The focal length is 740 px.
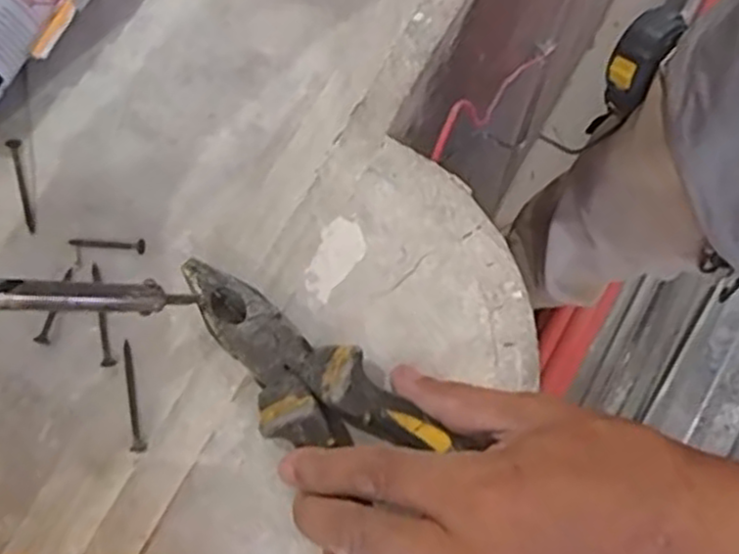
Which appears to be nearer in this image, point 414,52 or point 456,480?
point 456,480

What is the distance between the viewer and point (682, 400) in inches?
40.54

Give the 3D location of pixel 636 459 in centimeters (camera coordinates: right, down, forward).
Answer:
(8.7, 5.9, 24.4)

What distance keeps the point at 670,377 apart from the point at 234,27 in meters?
0.891

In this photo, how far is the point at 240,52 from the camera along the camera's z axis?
1.186 ft

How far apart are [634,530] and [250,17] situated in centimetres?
28.5

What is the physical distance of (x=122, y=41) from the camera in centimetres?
36.6

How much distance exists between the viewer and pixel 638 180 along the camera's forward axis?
0.537 metres

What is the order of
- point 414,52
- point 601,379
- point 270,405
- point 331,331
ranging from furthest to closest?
point 601,379
point 414,52
point 331,331
point 270,405

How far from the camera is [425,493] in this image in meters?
0.240

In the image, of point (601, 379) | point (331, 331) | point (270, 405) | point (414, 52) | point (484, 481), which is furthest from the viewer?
point (601, 379)

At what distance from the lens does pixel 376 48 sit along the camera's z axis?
358mm

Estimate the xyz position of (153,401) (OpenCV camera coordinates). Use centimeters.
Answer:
(-9.3, 5.3, 31.3)

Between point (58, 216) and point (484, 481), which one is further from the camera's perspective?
point (58, 216)

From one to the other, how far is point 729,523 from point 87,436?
0.243 m

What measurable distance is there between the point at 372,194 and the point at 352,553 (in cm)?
15.8

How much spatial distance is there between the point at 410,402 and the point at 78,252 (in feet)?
0.542

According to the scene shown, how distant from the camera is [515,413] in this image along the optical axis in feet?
0.883

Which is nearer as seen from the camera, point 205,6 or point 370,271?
point 370,271

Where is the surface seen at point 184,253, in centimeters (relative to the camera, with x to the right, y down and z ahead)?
(-8.4, -1.1, 33.2)

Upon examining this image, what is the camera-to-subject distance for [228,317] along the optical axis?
1.004ft

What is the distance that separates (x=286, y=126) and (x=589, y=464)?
0.667 feet

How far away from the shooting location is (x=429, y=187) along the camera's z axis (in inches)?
13.23
